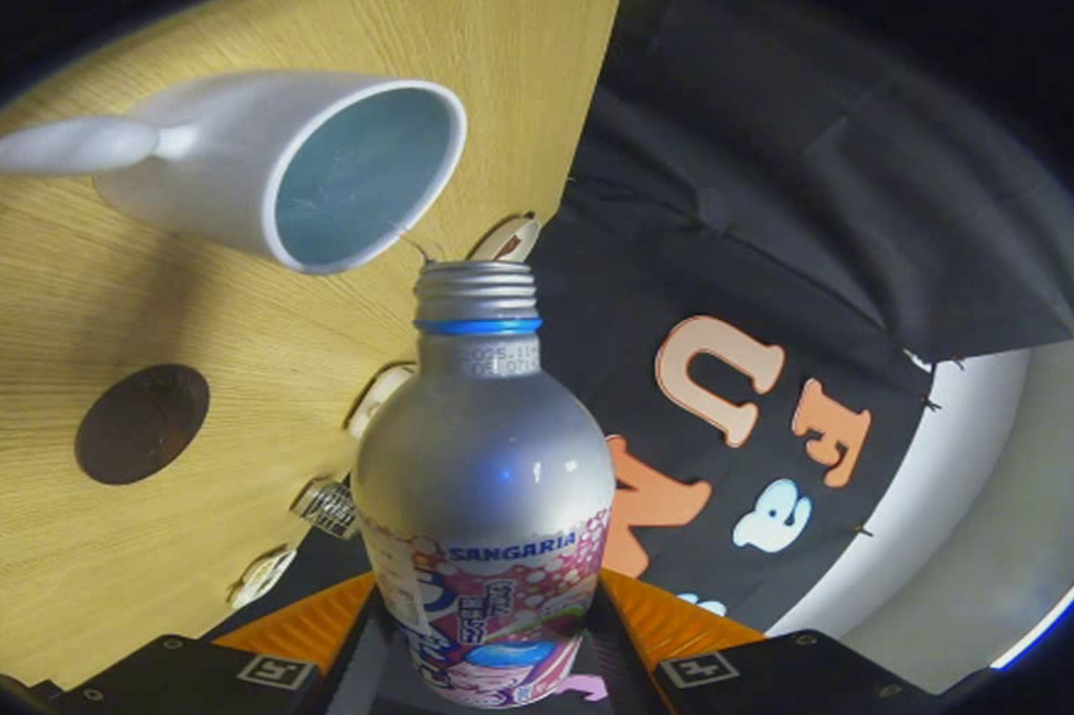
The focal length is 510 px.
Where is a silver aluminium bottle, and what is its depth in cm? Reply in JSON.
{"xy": [481, 479], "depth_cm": 8.6}
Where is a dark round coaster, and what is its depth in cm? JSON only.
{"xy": [142, 423], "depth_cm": 24.8}
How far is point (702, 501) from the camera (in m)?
0.94
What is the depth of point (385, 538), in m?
0.10
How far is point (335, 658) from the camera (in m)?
0.08
